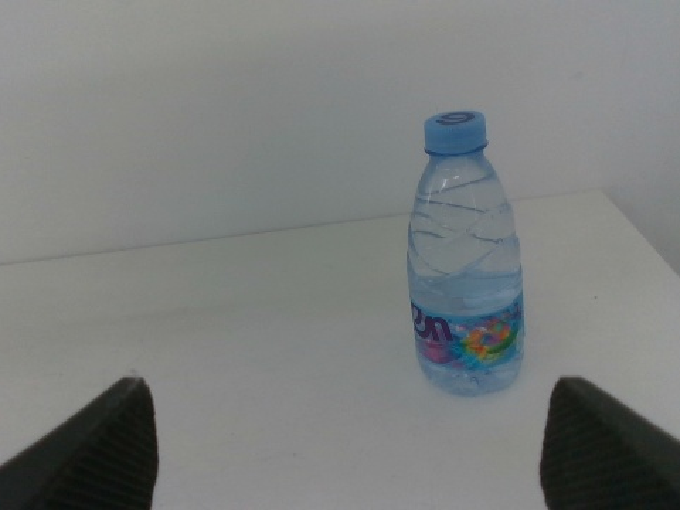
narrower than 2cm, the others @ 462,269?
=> no
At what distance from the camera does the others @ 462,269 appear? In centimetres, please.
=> I'd say 33cm.
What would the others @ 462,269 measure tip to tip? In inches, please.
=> That's around 6in.
